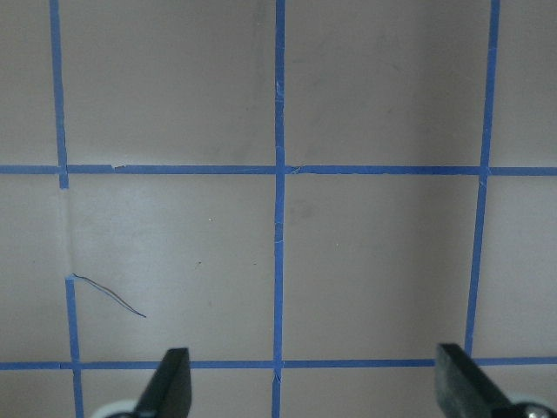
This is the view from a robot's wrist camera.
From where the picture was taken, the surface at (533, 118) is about 47 cm away.
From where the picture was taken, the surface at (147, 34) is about 44 cm away.
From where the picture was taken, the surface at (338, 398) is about 51 cm away.
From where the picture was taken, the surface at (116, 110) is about 45 cm away.
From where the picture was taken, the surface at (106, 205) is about 47 cm away.
